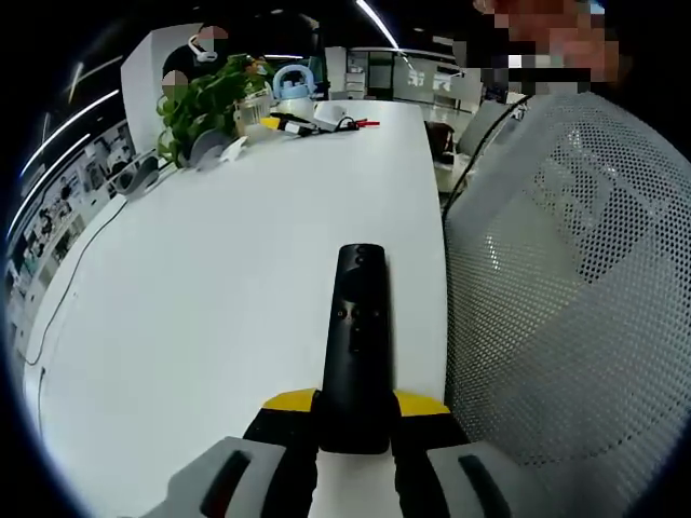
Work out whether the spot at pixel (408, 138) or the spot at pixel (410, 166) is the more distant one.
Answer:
The spot at pixel (408, 138).
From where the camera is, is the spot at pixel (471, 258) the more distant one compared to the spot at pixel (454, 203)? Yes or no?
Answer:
No.
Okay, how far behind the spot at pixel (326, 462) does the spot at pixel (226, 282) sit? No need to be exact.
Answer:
8 centimeters.
